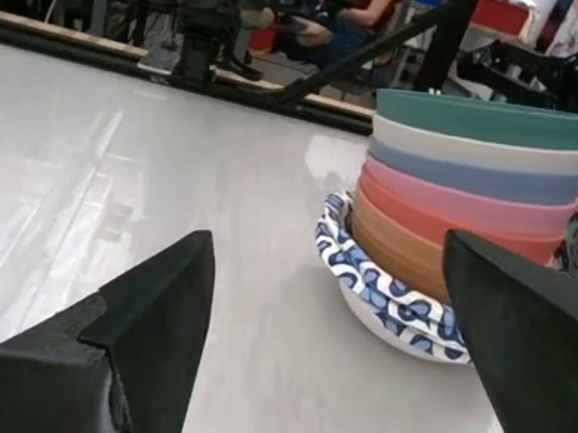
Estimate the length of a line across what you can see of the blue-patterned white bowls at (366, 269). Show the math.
True size ≈ 13.8 cm
Edges: (320, 216), (449, 364)
Size in pixels = √((449 - 320)² + (364 - 216)²) = 196 px
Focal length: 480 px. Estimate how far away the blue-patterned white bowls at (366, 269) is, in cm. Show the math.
Distance from the camera = focal length × true size / size in pixels = 480 × 13.8 / 196 = 33.8 cm
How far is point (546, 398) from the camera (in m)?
0.07
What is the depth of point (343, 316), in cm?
37.9
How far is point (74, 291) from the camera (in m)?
0.32
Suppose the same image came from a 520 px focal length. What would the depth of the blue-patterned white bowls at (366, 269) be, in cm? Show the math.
Distance from the camera = focal length × true size / size in pixels = 520 × 13.8 / 196 = 36.6 cm
